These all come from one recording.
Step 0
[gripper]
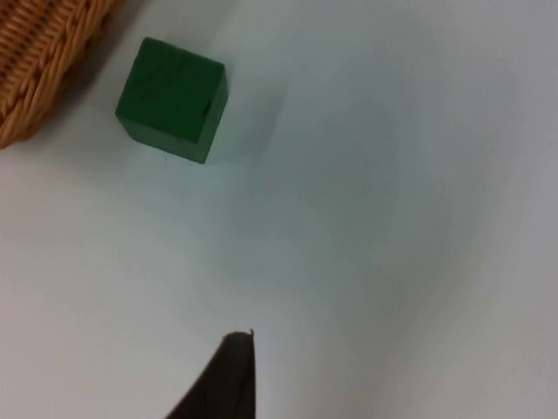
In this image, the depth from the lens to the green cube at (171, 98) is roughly 29.9 cm.
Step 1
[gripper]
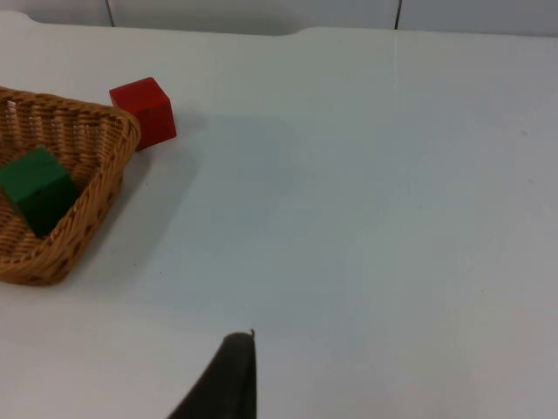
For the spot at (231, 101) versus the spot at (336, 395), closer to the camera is the spot at (336, 395).
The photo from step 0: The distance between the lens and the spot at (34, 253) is 32.9 cm.
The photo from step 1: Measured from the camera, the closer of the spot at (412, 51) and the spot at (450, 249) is the spot at (450, 249).
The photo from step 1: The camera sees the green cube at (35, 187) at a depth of 45.0 cm.
